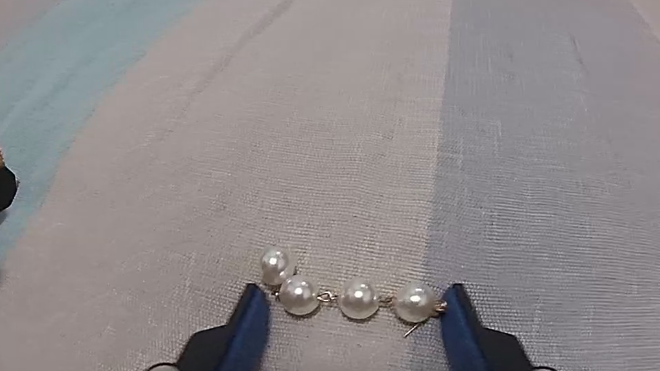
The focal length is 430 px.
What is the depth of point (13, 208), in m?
0.13
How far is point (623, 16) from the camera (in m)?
0.24
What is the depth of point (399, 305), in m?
0.12
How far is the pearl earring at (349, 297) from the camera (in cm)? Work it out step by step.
Real span ≈ 4.9 cm
Endpoints: (261, 275), (430, 318)
Apparent span = √((430 - 261)² + (318 - 275)²) = 174 px
Distance = focal length · real span / apparent span = 430 · 4.9 / 174 = 12.1 cm
